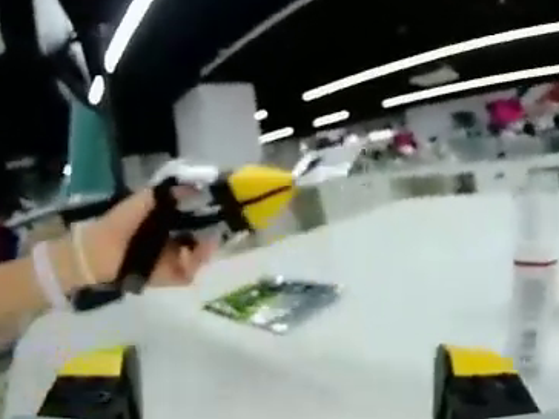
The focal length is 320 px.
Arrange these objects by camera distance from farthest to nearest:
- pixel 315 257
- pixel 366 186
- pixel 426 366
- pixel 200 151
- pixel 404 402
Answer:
pixel 200 151 > pixel 366 186 > pixel 315 257 > pixel 426 366 > pixel 404 402

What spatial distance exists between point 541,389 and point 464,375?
0.14m

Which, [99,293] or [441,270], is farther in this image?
[99,293]

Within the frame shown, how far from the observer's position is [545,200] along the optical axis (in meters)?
0.14

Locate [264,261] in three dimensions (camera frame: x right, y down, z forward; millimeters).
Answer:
(-27, 96, 597)

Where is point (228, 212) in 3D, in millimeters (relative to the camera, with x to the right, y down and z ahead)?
(-39, 2, 245)

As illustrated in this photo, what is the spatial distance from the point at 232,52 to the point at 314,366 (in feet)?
14.32

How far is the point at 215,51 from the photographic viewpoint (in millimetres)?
3881

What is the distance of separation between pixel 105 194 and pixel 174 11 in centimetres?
300.8

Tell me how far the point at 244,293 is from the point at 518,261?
356mm

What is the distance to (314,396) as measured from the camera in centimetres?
20.0

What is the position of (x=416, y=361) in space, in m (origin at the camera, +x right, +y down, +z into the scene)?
(0.103, 0.115, 0.212)

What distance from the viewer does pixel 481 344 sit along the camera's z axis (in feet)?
0.67

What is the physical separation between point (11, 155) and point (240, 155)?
340.9cm

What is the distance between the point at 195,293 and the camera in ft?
1.55

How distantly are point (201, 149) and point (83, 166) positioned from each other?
3.71 meters

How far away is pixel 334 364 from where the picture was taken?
0.774ft

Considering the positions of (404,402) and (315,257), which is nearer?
(404,402)

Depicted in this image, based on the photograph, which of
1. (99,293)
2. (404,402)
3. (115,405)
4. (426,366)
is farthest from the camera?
(99,293)

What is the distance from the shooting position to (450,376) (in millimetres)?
78

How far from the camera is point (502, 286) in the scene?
0.28m

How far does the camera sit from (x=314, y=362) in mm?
244

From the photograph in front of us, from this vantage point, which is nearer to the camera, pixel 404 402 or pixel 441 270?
pixel 404 402
